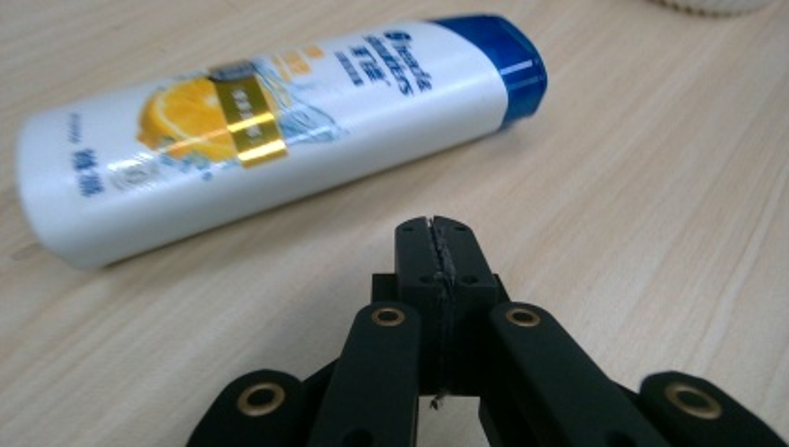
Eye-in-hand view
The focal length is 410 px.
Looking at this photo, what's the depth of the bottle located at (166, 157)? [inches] Looks like 4.5 in.
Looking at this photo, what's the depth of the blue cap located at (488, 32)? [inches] Looks like 5.8 in.
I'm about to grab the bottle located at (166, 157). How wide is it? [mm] Roughly 49 mm.
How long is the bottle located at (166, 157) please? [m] My estimate is 0.164 m.
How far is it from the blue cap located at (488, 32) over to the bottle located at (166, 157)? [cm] I get 11.6 cm.
